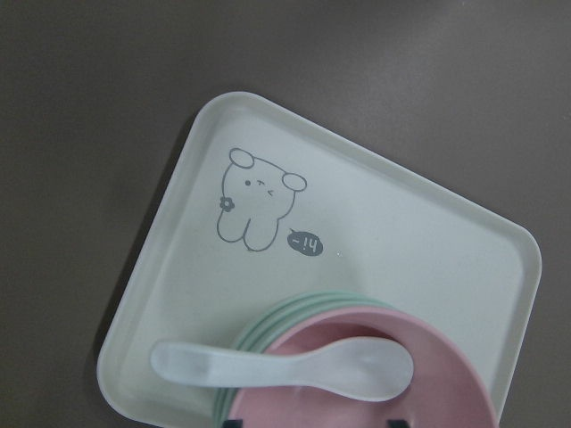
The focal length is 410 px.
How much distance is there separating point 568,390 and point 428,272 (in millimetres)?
185

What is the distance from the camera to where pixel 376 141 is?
0.32 meters

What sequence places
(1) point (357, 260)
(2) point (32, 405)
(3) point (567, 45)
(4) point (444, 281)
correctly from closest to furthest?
(2) point (32, 405)
(1) point (357, 260)
(4) point (444, 281)
(3) point (567, 45)

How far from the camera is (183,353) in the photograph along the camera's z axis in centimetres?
20.4

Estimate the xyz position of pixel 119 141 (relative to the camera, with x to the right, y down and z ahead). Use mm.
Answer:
(-107, -49, 268)

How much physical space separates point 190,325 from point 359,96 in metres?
0.21

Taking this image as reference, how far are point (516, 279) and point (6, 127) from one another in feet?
1.30

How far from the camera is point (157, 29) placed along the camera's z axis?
278 mm

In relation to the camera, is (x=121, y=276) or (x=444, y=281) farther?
(x=444, y=281)

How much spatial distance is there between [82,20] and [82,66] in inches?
1.17

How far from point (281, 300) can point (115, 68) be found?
0.19 meters

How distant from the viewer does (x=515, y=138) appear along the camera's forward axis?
36.5cm

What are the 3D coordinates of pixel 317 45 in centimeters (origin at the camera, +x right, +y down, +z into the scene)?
(2.3, -12.9, 31.2)

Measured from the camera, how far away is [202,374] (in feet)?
0.66

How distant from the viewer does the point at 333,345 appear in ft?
0.77

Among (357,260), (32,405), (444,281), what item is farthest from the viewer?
(444,281)

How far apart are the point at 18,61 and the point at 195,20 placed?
0.11 meters

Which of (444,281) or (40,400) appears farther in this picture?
(444,281)

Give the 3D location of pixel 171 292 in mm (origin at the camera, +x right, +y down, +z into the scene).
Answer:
(-75, 50, 272)

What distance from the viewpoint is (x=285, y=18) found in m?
0.30

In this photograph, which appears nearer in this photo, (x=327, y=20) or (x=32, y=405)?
(x=32, y=405)

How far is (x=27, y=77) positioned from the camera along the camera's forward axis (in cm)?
25.4

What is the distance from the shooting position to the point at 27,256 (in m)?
0.25
